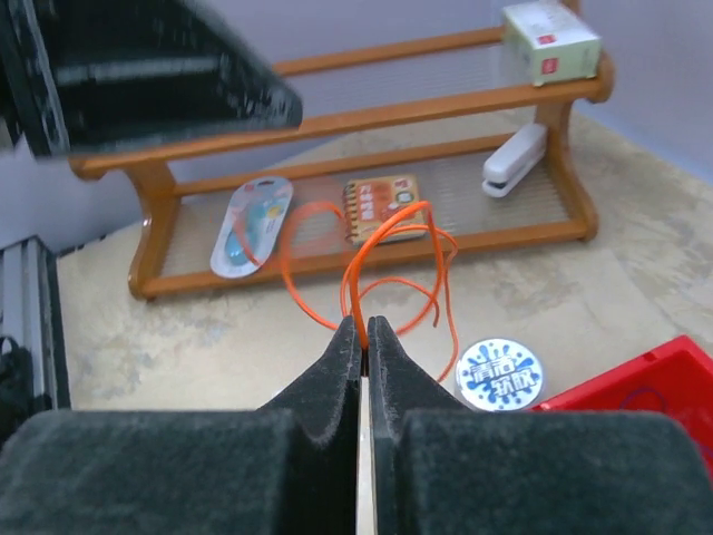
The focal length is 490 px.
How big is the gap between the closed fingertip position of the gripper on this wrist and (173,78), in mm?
96

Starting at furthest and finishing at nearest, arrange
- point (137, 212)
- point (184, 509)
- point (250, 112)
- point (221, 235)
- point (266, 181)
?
1. point (137, 212)
2. point (266, 181)
3. point (221, 235)
4. point (250, 112)
5. point (184, 509)

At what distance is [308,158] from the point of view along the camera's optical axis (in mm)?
656

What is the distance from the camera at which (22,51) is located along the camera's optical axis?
0.420 feet

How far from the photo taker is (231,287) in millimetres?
538

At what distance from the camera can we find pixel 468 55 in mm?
507

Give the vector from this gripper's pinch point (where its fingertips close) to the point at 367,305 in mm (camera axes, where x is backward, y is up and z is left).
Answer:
(-341, -21, -8)

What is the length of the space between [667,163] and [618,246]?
0.527ft

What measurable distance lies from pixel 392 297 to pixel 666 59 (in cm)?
40.3

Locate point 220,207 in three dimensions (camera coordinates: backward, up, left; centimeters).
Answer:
(-61.8, 7.5, 17.2)

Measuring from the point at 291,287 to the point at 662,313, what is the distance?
1.177 feet

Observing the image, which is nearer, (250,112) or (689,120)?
(250,112)

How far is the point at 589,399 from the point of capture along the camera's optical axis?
31.5cm

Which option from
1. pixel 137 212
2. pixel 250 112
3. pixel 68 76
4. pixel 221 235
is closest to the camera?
pixel 68 76

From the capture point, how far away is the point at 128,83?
0.481ft

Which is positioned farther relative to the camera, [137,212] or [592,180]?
[137,212]

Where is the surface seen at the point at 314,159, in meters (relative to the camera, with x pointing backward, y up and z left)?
(-0.655, 0.144, 0.056)

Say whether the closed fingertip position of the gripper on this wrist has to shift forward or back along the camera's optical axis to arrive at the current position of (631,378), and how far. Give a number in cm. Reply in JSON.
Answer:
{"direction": "forward", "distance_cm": 16.9}

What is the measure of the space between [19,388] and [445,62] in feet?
1.766

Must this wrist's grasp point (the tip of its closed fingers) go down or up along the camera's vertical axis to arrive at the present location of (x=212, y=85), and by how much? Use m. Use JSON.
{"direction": "up", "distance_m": 0.076}

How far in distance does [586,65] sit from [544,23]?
56 millimetres

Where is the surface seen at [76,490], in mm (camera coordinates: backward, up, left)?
(-31, -15, 18)

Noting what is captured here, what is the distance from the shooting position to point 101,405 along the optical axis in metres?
0.462

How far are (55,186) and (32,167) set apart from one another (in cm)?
3.3

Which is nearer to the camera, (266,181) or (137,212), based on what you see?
(266,181)

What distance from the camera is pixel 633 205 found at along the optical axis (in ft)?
1.724

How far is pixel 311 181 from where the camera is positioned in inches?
24.20
